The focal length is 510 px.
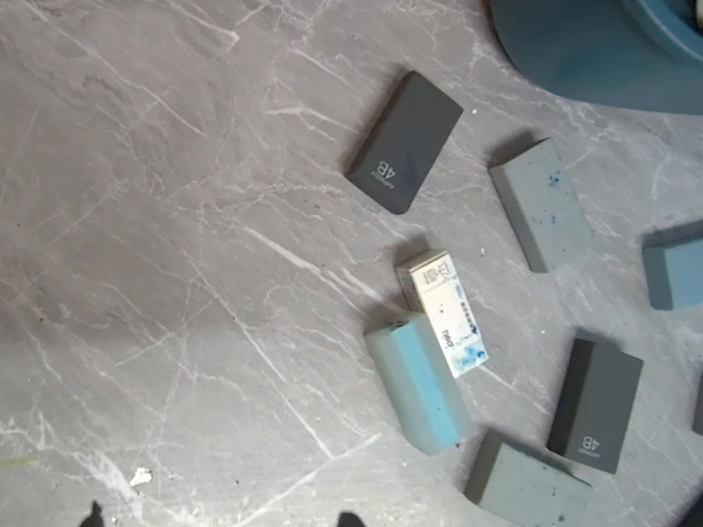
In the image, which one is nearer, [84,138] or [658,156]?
[84,138]

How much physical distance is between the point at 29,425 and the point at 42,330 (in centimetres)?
3.0

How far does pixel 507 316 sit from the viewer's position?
0.227m

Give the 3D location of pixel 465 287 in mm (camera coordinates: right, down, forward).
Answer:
(42, 9, 220)

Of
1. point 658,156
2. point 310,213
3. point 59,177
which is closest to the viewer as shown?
point 59,177

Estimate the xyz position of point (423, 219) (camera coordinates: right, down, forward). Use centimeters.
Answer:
(2.6, -1.6, 21.3)

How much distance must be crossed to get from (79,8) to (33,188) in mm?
62

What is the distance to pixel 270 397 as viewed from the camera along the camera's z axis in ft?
0.615

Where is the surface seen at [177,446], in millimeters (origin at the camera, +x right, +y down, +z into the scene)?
(-62, 61, 174)

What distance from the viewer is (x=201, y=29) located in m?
0.177

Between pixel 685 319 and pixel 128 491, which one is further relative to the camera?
pixel 685 319

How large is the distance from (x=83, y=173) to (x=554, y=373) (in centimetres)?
20.0

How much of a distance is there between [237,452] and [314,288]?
0.208 ft

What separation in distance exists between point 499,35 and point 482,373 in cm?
12.4

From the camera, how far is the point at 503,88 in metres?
0.227

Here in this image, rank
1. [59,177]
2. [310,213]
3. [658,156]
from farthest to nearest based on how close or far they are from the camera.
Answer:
[658,156], [310,213], [59,177]

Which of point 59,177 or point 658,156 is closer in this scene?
point 59,177

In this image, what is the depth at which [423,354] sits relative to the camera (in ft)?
0.645

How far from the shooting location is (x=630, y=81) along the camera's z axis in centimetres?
20.0

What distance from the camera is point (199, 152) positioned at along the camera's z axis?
17.6 cm

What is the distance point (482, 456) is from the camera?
0.719 feet

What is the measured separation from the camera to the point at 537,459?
0.724 ft

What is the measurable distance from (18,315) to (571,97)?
0.221 m
